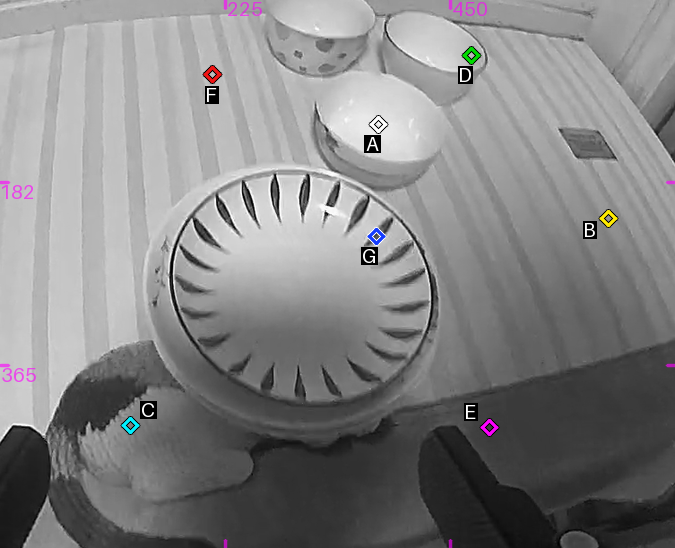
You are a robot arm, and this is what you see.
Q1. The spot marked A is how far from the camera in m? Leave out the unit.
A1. 0.511

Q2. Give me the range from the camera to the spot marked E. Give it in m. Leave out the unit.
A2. 0.389

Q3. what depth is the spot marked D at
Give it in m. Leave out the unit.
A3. 0.542

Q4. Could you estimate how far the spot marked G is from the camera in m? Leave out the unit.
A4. 0.409

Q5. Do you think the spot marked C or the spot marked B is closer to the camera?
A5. spot marked C

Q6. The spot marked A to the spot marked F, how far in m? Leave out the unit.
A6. 0.170

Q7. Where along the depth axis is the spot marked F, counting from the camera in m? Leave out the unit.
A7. 0.513

